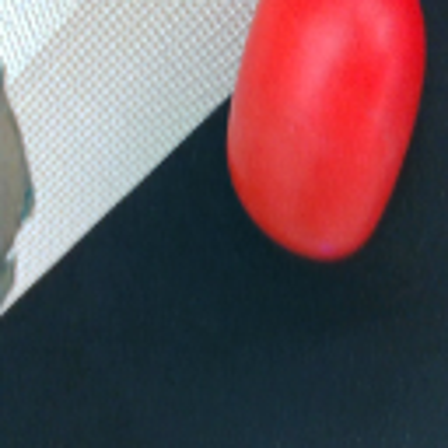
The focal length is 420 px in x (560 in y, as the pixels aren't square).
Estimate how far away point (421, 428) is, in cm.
18.7
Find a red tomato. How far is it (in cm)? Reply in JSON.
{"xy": [327, 103], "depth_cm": 10.0}
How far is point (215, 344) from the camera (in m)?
0.177
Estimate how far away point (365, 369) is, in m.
0.177
